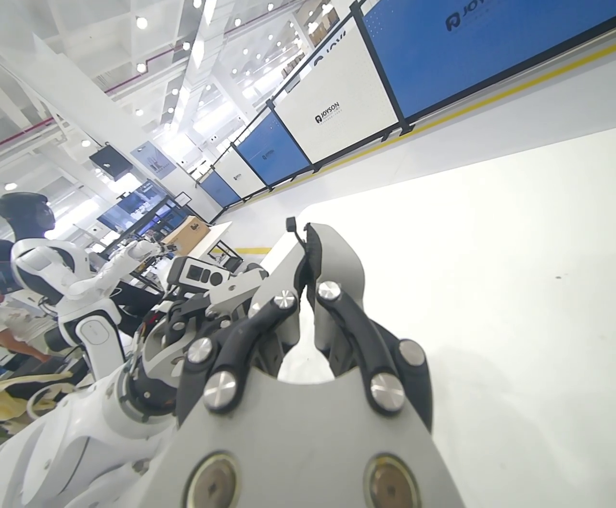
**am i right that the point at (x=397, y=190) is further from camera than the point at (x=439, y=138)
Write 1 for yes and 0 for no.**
0

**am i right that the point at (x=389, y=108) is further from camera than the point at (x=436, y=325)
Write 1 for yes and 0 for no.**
1

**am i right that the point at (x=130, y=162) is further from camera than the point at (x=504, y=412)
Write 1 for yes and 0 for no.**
1

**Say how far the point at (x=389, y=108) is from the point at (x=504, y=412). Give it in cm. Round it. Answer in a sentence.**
The Euclidean distance from the point at (x=389, y=108) to the point at (x=504, y=412) measures 269 cm.

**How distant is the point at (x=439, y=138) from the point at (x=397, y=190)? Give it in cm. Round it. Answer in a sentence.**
The 3D distance between the point at (x=397, y=190) and the point at (x=439, y=138) comes to 174 cm.

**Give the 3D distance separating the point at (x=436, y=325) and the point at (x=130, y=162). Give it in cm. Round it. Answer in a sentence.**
The distance of the point at (x=436, y=325) from the point at (x=130, y=162) is about 535 cm.

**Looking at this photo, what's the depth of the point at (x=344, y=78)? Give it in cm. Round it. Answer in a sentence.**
Along the camera's viewing axis, the point at (x=344, y=78) is 227 cm out.

